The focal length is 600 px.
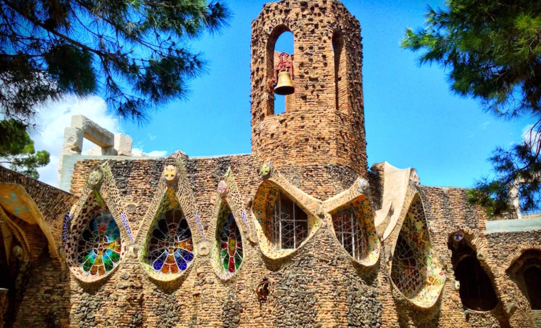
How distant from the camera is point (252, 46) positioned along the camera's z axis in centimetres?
1182

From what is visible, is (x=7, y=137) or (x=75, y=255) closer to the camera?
(x=7, y=137)

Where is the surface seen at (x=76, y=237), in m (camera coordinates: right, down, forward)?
(-3.62, 1.37, 11.18)

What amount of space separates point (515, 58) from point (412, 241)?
614 cm

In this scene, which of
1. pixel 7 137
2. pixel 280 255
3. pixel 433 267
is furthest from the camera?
pixel 433 267

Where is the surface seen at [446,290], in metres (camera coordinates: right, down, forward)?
(3.49, 2.51, 11.84)

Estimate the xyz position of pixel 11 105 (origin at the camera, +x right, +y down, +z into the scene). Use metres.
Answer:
(-2.93, -0.66, 6.77)

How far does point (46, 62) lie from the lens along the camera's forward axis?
652 centimetres

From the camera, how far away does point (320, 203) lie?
9.87 m

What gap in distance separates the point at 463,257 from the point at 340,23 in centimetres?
588

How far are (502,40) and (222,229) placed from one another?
616cm

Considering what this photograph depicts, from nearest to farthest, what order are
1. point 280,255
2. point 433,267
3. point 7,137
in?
point 7,137
point 280,255
point 433,267

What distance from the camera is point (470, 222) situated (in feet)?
42.3

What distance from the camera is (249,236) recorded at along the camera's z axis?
10.3 metres

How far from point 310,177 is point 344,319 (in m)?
2.42

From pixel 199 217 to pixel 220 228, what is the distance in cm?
46

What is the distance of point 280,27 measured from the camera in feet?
37.8

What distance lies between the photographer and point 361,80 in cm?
1184

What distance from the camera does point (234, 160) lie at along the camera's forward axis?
11.2 m

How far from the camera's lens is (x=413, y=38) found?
26.9 feet

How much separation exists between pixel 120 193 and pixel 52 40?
17.1ft

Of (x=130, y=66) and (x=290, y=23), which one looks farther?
(x=290, y=23)

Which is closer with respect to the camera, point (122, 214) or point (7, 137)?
point (7, 137)
